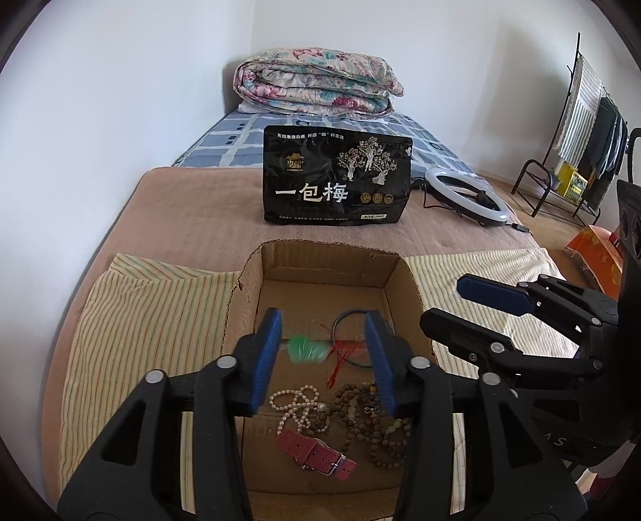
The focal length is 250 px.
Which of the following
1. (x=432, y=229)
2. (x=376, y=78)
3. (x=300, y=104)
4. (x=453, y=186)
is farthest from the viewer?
(x=300, y=104)

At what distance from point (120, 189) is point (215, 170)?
0.697 ft

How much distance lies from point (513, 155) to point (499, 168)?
0.197 m

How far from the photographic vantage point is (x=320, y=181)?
360 millimetres

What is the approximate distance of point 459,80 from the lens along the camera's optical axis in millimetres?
1180

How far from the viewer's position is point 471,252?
403 mm

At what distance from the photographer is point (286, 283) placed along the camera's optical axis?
29.3cm

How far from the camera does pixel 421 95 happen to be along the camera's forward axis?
4.238 ft

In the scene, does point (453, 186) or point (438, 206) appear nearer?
point (438, 206)

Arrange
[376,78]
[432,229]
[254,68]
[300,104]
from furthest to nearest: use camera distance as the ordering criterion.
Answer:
[300,104] → [376,78] → [254,68] → [432,229]

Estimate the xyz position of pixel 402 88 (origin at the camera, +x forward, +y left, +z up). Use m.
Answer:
(0.902, -0.370, 0.752)

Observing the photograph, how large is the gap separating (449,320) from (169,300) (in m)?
0.284

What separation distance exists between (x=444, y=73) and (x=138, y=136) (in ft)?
5.631

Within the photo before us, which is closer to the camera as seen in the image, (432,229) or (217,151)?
(432,229)

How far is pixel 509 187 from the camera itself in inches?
65.87

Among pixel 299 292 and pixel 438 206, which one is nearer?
pixel 299 292

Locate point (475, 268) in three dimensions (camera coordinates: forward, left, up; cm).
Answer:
(36.4, -26.4, -2.6)

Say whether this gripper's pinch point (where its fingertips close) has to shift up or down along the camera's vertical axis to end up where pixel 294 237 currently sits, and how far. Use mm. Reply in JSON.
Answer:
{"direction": "up", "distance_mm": 58}

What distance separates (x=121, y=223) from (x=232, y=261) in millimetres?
244

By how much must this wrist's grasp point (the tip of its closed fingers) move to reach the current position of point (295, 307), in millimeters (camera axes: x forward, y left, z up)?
(142, 29, -26)

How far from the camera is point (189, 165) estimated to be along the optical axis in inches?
20.98

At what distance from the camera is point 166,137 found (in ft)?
1.610

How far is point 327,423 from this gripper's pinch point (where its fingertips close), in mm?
128

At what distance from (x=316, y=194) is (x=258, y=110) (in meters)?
0.802

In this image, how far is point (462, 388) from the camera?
0.063m

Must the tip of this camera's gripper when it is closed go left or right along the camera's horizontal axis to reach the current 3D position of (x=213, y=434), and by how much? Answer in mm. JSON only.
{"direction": "left", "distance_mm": 27}

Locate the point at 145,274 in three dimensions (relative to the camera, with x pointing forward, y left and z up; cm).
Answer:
(26.8, 23.5, -2.8)
